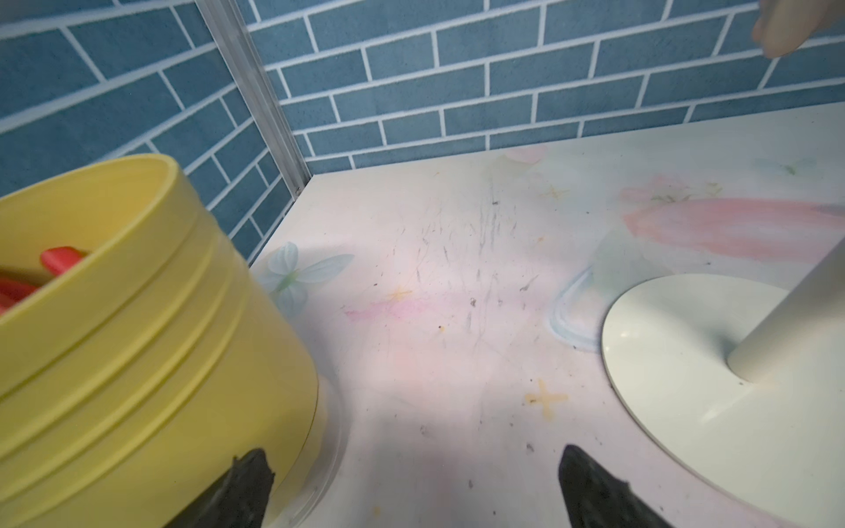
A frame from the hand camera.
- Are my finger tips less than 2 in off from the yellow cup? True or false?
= false
